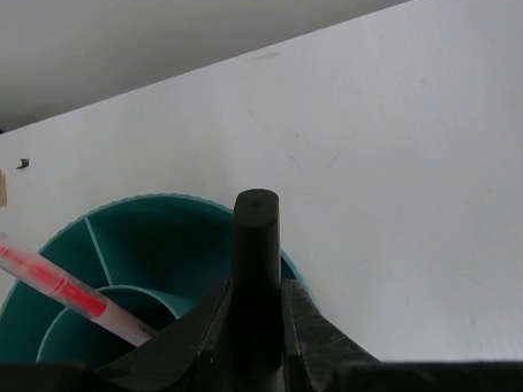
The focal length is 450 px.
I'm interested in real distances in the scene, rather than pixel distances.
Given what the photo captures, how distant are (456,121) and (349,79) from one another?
0.246ft

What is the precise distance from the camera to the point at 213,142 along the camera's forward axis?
1.029 feet

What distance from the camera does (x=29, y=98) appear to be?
38.4 cm

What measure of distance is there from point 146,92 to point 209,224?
5.57 inches

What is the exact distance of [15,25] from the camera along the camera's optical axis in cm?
31.9

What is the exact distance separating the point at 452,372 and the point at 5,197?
1.205 ft

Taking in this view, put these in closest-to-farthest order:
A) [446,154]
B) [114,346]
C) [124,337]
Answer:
[124,337], [114,346], [446,154]

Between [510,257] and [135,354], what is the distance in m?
0.236

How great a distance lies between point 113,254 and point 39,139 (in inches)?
6.98

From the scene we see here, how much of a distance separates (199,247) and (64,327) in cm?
11.1

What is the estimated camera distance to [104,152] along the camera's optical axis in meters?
0.331

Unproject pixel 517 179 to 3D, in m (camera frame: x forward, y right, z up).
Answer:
(0.261, 0.152, 0.010)

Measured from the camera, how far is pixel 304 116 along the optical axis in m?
0.305

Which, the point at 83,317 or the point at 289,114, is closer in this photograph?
the point at 83,317

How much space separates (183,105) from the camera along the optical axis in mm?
328

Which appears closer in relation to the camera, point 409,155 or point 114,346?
point 114,346

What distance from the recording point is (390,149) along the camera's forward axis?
0.284 meters

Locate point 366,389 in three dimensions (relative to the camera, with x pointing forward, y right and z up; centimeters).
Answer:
(3.2, 0.8, -1.4)

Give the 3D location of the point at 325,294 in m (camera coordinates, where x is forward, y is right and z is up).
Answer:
(0.266, 0.038, -0.060)

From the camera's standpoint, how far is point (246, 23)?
0.353 metres

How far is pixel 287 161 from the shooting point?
0.297m

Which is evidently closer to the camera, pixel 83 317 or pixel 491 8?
pixel 83 317

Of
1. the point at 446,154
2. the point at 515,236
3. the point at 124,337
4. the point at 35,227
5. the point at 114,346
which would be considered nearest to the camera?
the point at 124,337
